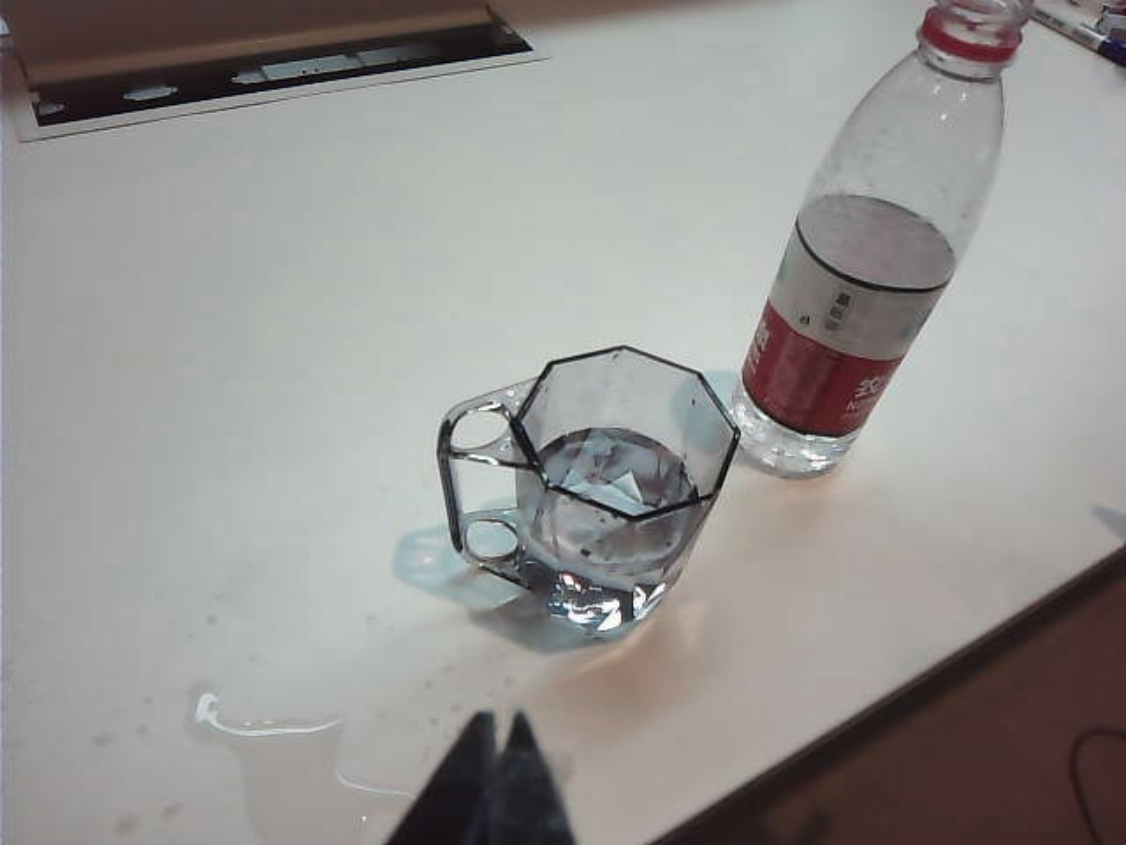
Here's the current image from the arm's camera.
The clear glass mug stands 101 mm high.
